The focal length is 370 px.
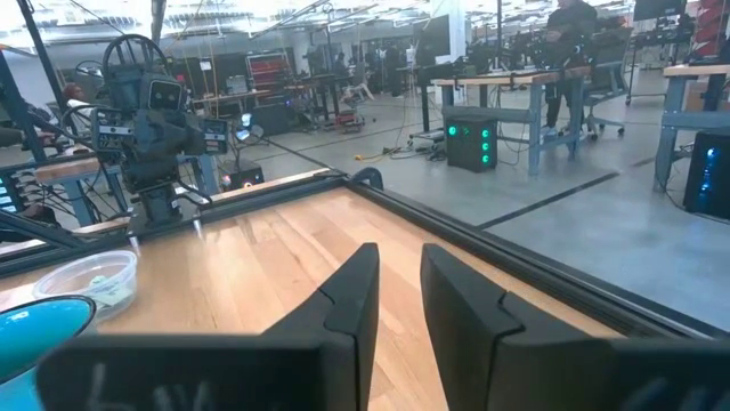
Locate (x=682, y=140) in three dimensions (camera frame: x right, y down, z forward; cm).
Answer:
(270.7, -55.3, 310.9)

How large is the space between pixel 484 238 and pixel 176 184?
569mm

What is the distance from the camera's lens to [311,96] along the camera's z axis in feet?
17.296

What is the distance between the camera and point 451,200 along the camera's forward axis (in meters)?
3.136

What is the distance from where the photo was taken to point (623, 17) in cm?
339.8

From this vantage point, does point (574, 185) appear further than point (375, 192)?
Yes

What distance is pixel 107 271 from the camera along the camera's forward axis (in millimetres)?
484

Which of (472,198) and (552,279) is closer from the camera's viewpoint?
(552,279)

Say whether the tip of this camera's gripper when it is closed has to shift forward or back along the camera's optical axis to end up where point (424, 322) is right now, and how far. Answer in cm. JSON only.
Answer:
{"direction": "forward", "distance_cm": 25.5}

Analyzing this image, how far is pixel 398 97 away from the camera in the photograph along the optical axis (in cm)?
524.9

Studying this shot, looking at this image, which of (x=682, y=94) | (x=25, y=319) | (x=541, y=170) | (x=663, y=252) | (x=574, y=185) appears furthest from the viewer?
(x=541, y=170)

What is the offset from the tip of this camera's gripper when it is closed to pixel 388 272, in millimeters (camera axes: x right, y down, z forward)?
(19, 64, 352)

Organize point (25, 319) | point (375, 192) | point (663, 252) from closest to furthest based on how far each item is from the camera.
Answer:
point (25, 319)
point (375, 192)
point (663, 252)

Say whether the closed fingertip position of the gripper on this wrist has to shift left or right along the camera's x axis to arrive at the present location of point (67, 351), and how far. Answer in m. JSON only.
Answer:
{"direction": "left", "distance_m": 0.039}

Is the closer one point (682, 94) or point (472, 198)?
point (682, 94)

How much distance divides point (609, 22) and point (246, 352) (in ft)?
14.484

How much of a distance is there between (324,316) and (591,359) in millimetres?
39

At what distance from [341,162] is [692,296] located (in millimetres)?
3052

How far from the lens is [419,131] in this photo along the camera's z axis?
4813 mm

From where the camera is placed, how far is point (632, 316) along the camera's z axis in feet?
1.027

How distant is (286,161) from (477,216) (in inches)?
93.53

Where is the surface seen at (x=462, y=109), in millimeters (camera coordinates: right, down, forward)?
(1019, -1010, 3845)

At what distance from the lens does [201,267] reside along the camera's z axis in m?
0.533

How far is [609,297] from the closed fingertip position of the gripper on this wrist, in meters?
0.324

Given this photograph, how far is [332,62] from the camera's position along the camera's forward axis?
517.8 centimetres

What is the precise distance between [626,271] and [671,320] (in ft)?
6.625

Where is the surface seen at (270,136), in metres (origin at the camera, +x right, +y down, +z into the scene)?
(-1.324, -0.980, 5.206)
